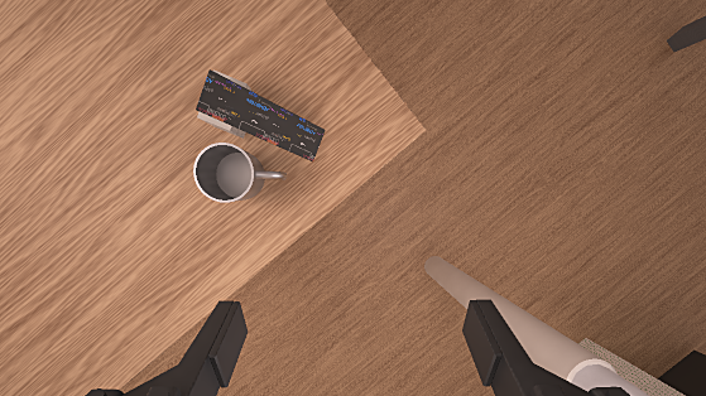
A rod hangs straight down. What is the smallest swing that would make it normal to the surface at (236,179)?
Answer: 0°
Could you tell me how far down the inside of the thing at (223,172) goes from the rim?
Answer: 2.4 inches
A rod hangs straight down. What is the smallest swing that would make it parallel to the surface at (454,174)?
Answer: 90°
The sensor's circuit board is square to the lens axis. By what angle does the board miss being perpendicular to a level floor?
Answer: 87°
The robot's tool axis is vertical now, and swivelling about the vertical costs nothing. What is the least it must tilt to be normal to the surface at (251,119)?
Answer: 28°
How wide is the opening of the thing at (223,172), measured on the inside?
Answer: 2.8 inches
